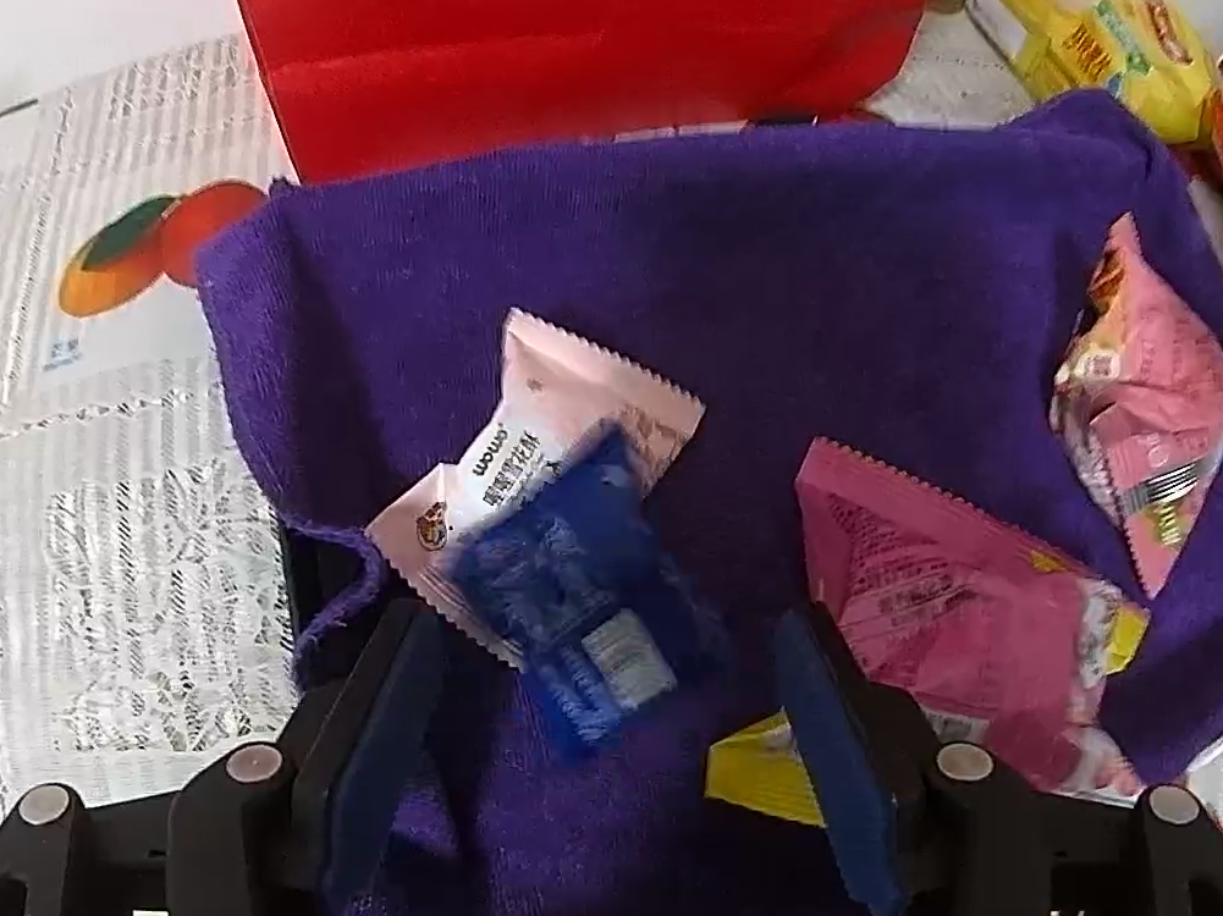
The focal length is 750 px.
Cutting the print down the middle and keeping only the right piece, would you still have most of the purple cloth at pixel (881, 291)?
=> yes
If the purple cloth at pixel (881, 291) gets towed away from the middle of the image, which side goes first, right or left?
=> right
